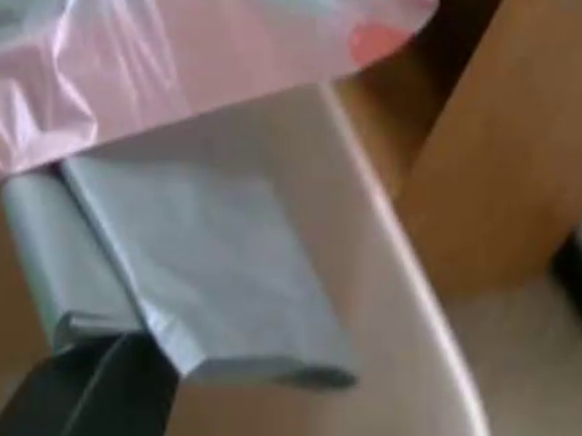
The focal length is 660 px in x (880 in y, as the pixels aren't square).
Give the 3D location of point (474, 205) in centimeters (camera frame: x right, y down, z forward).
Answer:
(15.7, -0.7, 54.3)

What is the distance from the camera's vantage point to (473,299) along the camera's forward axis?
67.1cm

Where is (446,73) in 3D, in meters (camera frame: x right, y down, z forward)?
(0.174, -0.121, 0.712)

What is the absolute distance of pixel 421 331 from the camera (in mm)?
194

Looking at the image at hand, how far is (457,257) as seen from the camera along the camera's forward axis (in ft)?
1.947

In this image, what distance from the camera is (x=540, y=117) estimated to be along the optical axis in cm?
49.9

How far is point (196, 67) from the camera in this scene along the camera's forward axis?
0.174m

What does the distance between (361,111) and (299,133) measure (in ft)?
1.255

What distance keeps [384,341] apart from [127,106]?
9.4 cm

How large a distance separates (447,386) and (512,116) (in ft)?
1.088

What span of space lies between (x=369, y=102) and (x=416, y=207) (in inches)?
5.61

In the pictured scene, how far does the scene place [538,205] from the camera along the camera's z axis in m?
0.607

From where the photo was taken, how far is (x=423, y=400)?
0.195m

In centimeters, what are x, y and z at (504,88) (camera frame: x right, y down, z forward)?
(15.3, -6.9, 44.9)

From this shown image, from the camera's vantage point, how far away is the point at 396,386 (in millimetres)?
204

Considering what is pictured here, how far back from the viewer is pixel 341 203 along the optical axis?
8.62 inches

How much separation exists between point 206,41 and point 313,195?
0.066m
